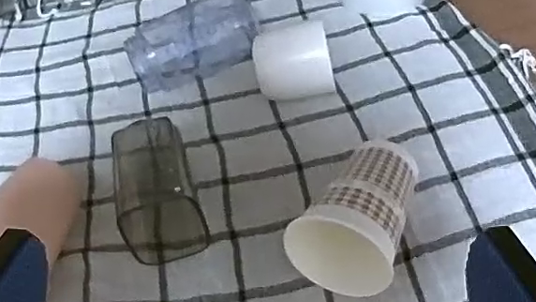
[request] Suppose the smoky grey tumbler leans over sideways onto the patterned paper cup at pixel (354, 218). Which side of the smoky grey tumbler should be propped, left or right, camera's view?
A. right
B. left
[reply] A
[request] In a horizontally flipped copy of this photo, which side of the patterned paper cup at pixel (354, 218) would the pink cup at pixel (17, 214) be on: right or left?
A. right
B. left
[reply] A
[request] If the image were wrongly displayed as its mirror image, which way would one look from the smoky grey tumbler to find the pink cup at pixel (17, 214), left or right?
A. right
B. left
[reply] A
